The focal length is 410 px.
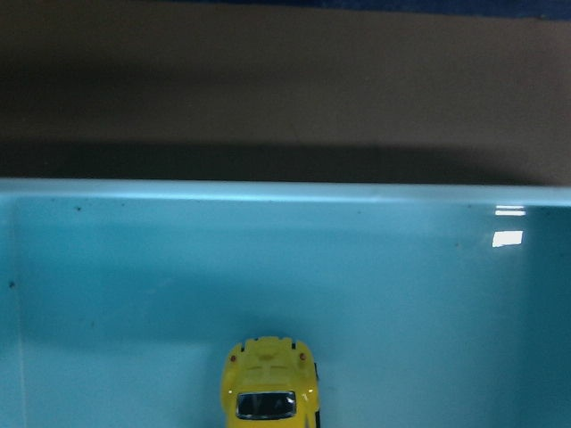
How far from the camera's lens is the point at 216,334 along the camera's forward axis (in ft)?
0.72

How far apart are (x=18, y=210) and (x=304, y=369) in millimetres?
170

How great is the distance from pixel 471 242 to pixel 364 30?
0.12 metres

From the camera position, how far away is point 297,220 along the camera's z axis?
21.0 cm

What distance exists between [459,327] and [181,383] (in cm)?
14.9

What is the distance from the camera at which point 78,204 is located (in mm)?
216

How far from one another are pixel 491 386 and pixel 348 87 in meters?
0.17

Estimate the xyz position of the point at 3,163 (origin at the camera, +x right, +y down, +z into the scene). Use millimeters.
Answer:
(-150, -26, 217)

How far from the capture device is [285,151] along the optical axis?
209 mm

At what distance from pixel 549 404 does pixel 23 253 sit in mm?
287

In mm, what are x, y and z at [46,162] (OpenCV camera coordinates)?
(-126, -26, 216)

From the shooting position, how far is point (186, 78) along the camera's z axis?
0.21 meters

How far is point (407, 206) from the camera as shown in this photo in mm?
207

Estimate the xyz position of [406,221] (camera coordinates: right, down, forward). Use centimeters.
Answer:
(6.0, 0.4, 20.8)

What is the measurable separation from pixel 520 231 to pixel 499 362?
6.9 cm

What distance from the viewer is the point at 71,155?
0.706 ft

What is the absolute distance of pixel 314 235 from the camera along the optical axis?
211 mm

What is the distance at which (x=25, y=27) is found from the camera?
0.690 feet
